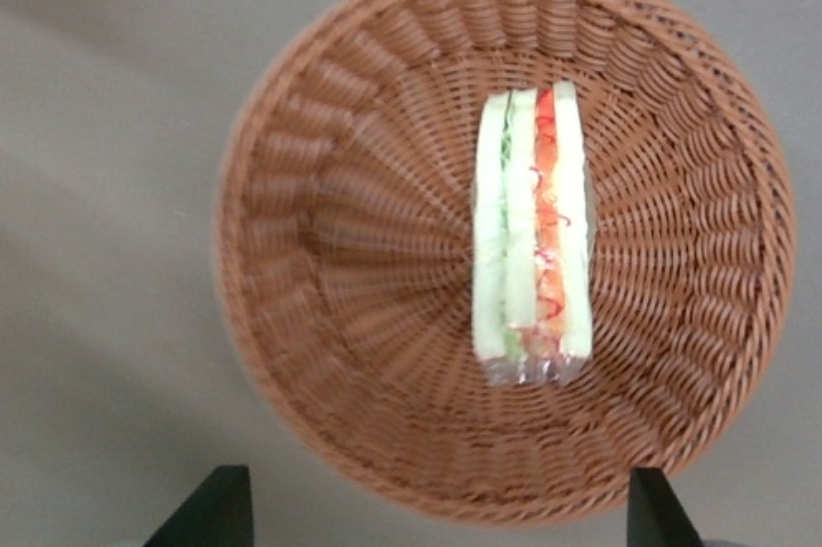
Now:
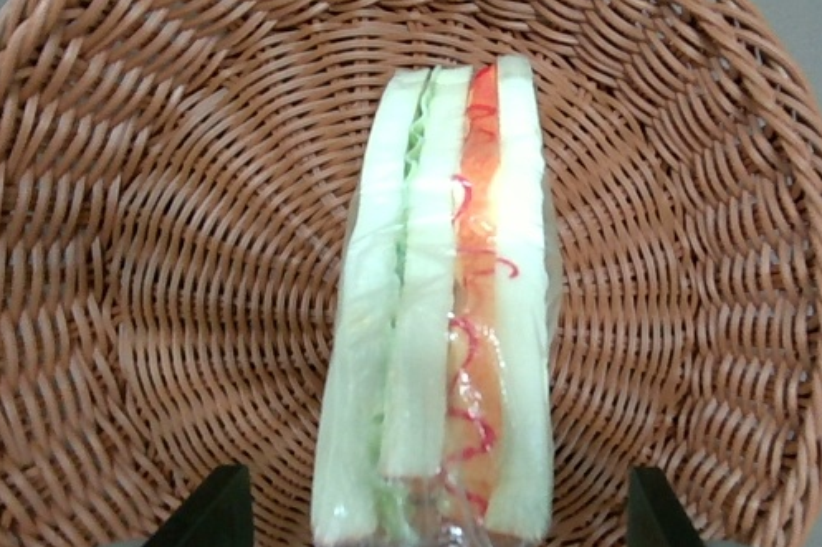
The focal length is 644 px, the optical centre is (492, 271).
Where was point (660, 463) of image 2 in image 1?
[674, 340]
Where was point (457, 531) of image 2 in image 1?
[545, 354]
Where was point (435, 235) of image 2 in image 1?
[523, 204]
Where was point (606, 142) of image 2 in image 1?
[628, 129]
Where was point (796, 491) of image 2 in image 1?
[752, 349]
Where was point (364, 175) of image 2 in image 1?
[477, 170]
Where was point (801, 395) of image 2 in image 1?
[756, 289]
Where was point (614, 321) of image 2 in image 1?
[638, 247]
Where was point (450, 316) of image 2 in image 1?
[535, 248]
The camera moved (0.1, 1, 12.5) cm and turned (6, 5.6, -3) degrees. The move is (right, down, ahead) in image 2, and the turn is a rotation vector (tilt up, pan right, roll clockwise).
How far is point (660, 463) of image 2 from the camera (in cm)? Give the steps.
Match in image 1: (674, 340)
Lens distortion: small
With the camera's turn undone = (674, 340) rotated by (-6, -5.6, 3) degrees = (605, 415)
Disparity in x = 605 − 660 = -55 px
Pixels from centre = 605 − 492 = 113 px
Depth = (focal length × move right − pixels from centre × move ahead) ÷ disparity = (644 × 0.1 − 113 × 12.5) ÷ (-55) = (64.4 − 1412.5) ÷ (-55) = -1348.1 ÷ (-55) = 24.5 cm
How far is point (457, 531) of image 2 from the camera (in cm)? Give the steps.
Match in image 1: (545, 354)
Lens distortion: small
With the camera's turn undone = (545, 354) rotated by (-6, -5.6, 3) degrees = (476, 424)
Disparity in y = 424 − 531 = -107 px
Pixels from centre = 424 − 271 = 153 px
Depth = (focal length × move down − pixels from centre × move ahead) ÷ disparity = (644 × 1 − 153 × 12.5) ÷ (-107) = (644 − 1912.5) ÷ (-107) = -1268.5 ÷ (-107) = 11.9 cm
